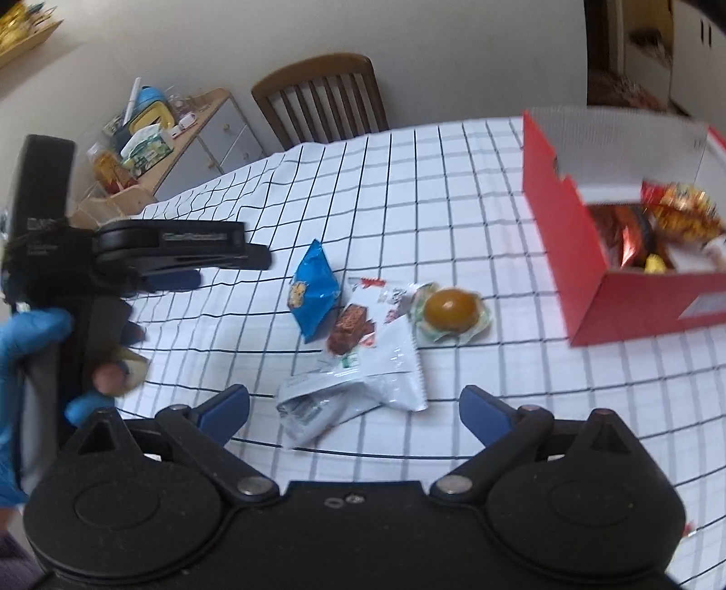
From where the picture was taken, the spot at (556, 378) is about 23.6 cm away.
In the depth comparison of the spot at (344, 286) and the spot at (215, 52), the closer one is the spot at (344, 286).
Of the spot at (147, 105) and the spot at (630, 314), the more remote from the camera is the spot at (147, 105).
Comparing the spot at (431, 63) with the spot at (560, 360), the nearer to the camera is the spot at (560, 360).
